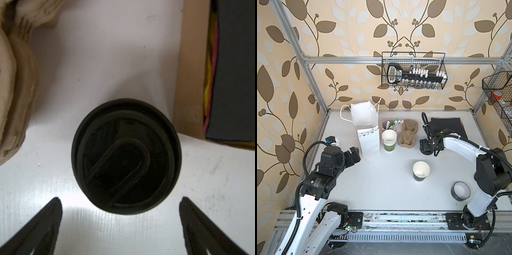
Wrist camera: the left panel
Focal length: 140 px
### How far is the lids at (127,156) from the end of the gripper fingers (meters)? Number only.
0.031

